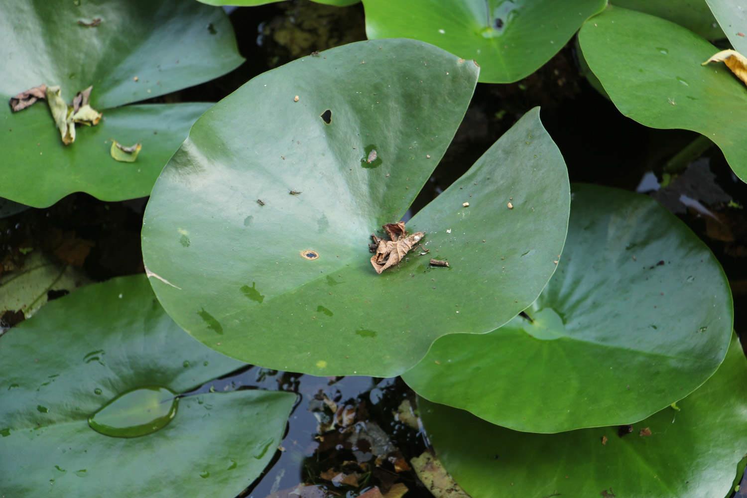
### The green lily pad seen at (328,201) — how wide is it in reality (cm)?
My estimate is 18.9 cm.

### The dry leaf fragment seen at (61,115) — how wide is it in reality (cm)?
My estimate is 1.1 cm.

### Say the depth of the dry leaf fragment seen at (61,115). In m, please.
0.420 m, roughly.

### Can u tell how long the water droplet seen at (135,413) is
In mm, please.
Roughly 44 mm.

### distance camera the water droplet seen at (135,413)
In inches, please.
15.1 in from the camera.

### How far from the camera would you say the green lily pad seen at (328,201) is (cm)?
It's roughly 36.7 cm from the lens.

